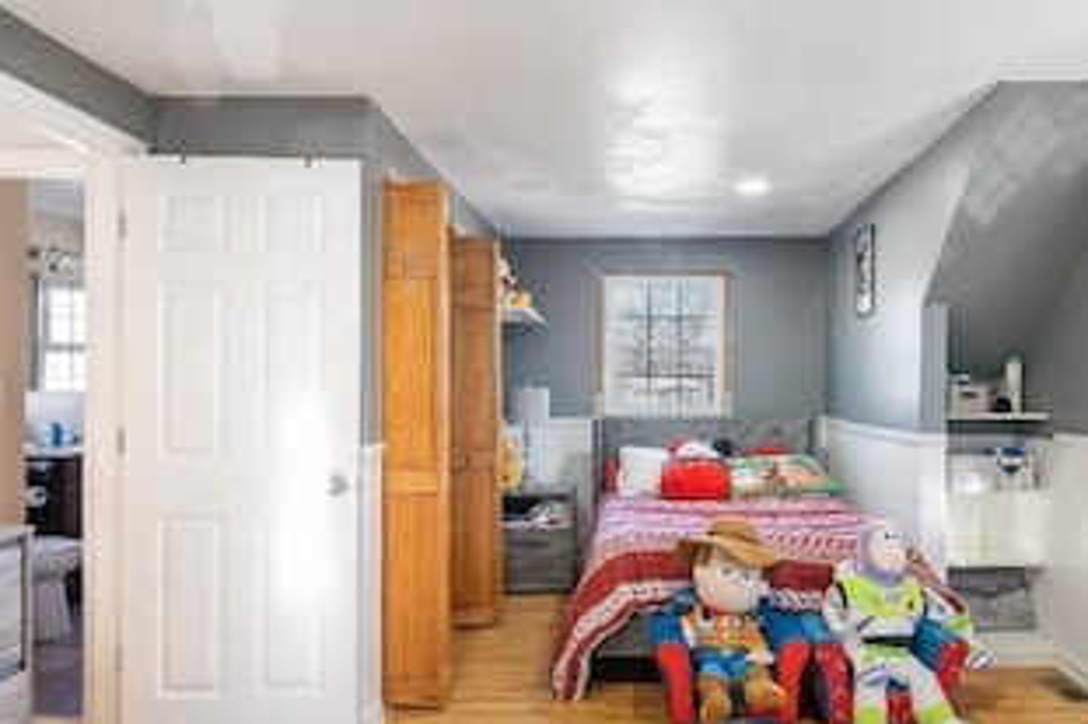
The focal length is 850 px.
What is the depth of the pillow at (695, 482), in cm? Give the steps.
Edge pixels: (659, 479), (731, 479)
True size ~ 40.1 cm
Apparent size = 731 - 659 = 72 px
Depth = focal length * true size / apparent size = 850 * 40.1 / 72 = 473.4 cm
